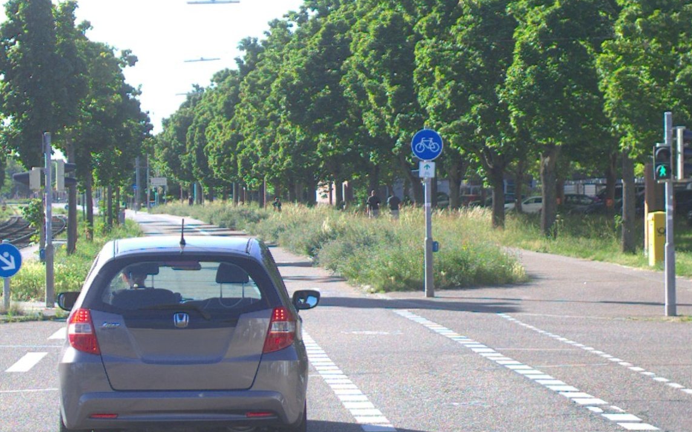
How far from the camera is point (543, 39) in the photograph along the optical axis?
184 feet

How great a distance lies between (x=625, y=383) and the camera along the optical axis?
2081 centimetres

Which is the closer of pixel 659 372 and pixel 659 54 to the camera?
pixel 659 372

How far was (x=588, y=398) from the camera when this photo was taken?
1933 cm

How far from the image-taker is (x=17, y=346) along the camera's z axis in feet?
89.9

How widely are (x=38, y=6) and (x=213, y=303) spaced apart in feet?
106

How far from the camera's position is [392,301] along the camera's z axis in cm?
3930

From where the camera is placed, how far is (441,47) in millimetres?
68184

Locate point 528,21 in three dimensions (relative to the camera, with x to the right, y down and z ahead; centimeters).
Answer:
(554, -587, 6338)

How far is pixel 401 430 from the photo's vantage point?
644 inches

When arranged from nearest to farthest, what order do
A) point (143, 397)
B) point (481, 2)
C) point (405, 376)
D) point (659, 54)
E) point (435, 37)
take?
point (143, 397) → point (405, 376) → point (659, 54) → point (481, 2) → point (435, 37)

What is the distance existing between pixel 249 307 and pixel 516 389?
6.26 m

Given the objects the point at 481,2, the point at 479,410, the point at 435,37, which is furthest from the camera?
the point at 435,37

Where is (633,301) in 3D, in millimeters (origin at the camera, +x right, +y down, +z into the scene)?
(5127, 1511, 37192)

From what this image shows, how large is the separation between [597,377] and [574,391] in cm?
163

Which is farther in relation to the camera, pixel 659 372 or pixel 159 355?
pixel 659 372

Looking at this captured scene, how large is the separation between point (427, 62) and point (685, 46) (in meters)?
34.2

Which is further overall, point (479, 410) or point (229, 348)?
point (479, 410)

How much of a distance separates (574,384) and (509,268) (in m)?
21.5

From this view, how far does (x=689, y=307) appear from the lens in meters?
33.9

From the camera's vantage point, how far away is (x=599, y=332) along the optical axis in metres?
30.3

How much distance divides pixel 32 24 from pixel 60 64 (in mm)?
1136

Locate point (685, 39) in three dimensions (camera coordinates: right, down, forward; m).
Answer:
(6.63, -3.43, 40.97)
